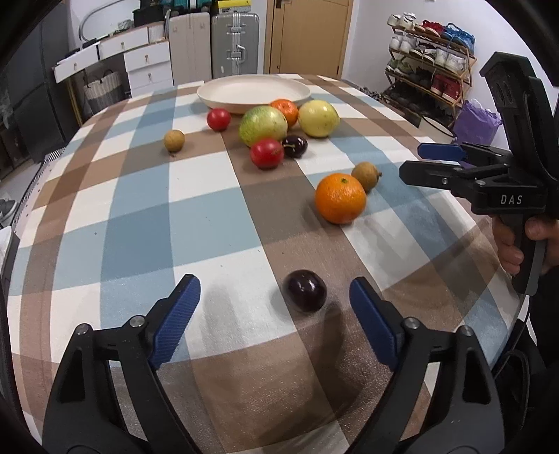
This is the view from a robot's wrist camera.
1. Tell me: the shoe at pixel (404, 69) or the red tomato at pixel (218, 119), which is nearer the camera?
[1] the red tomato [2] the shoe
1
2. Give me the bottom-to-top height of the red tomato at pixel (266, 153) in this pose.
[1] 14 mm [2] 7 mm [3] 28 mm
3
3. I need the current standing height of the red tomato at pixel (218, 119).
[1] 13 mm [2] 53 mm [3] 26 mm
3
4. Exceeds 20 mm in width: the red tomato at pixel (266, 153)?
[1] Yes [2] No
1
